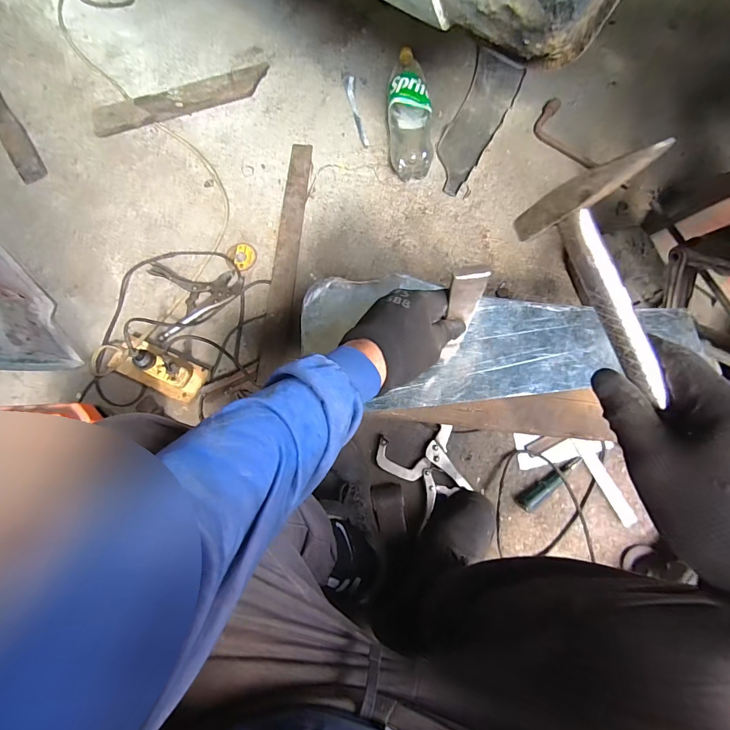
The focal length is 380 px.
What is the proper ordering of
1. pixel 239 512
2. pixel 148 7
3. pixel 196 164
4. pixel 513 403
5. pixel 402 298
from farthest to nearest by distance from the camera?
pixel 148 7 > pixel 196 164 > pixel 513 403 > pixel 402 298 > pixel 239 512

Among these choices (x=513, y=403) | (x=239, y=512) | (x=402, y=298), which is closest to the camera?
(x=239, y=512)

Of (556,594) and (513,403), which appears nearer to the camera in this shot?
(556,594)

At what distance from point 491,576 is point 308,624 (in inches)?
10.52

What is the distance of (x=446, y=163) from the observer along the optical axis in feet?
2.97

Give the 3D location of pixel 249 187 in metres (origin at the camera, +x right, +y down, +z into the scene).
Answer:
(-0.281, -0.433, 0.917)

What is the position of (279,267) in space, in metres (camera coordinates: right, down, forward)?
(-0.194, -0.221, 0.850)

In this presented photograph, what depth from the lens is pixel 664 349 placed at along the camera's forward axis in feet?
0.84

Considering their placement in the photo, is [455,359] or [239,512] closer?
[239,512]

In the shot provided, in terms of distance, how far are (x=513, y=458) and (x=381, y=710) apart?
1.776 ft

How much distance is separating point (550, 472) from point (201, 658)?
677mm

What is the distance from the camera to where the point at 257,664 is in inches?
13.25

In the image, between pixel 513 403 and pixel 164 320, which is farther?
pixel 164 320

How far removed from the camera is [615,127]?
0.92 m

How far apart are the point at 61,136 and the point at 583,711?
147.3cm

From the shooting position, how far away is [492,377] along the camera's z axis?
1.620 ft

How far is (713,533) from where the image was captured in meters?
0.21

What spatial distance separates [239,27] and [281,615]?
1384 mm

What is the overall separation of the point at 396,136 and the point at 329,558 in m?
0.90

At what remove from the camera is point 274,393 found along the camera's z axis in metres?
0.32

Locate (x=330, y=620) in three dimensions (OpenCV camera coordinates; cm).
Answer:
(-3.4, 25.7, 37.9)

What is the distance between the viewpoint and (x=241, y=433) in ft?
0.93

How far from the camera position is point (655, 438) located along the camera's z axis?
238mm
